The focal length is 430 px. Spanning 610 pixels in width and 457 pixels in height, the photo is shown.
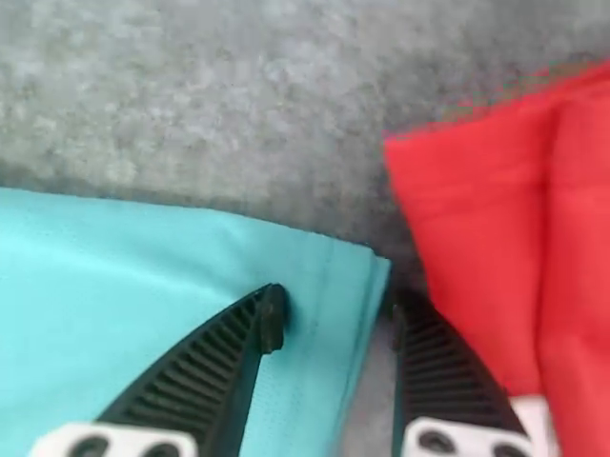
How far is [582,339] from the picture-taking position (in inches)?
3.91

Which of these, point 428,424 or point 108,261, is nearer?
point 428,424

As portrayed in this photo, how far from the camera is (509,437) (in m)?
0.075

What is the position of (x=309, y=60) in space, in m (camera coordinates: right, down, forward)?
(-0.001, -0.044, 0.113)

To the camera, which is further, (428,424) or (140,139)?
(140,139)

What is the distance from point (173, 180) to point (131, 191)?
0.040ft

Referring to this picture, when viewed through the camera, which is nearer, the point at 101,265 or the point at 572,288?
the point at 572,288

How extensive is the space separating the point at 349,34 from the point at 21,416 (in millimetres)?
143

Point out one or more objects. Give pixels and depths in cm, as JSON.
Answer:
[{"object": "folded red shirt", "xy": [496, 239], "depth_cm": 9.9}]

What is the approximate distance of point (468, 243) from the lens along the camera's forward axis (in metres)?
0.101

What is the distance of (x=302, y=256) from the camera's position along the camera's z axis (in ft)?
0.399

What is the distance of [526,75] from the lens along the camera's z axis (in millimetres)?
115

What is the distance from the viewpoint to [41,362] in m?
0.123

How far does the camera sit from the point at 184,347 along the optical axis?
98 mm

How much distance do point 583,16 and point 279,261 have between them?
0.104m

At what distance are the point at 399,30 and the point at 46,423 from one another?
0.149 meters

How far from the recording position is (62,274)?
0.119m

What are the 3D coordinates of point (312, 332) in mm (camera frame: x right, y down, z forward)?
(0, 30, 125)
